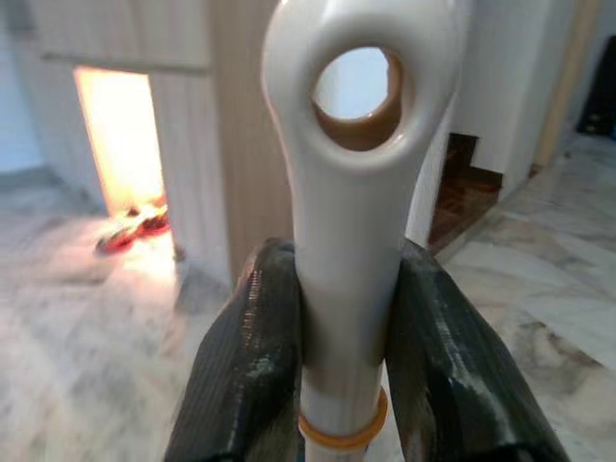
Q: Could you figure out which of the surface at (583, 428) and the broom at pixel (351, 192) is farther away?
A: The surface at (583, 428).
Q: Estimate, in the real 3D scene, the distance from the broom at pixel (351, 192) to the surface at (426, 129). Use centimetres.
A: Approximately 1.5 centimetres.
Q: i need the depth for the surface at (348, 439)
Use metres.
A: Approximately 0.099 metres.
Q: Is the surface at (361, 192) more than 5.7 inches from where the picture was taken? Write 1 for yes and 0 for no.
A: 0
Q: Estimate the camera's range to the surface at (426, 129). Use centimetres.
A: Approximately 6.0 centimetres.
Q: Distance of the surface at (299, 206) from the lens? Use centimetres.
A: Approximately 6.9 centimetres.
